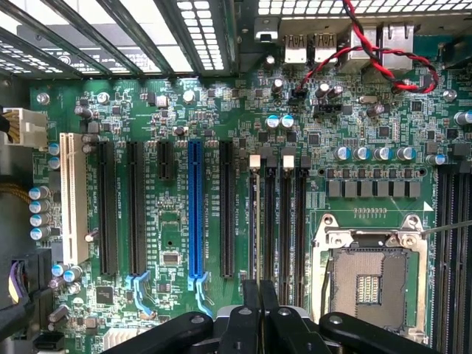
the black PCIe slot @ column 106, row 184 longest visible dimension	3.5 inches.
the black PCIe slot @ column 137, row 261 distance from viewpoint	7.8 inches.
